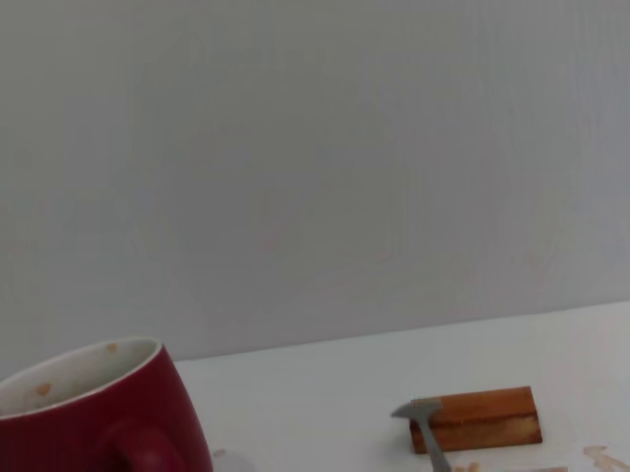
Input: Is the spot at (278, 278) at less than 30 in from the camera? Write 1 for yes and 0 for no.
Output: 1
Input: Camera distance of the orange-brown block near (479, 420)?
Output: 11.3 in
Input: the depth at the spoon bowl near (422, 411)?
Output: 12.2 in
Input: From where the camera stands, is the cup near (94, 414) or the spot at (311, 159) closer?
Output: the cup near (94, 414)
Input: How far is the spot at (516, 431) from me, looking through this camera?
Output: 11.2 in
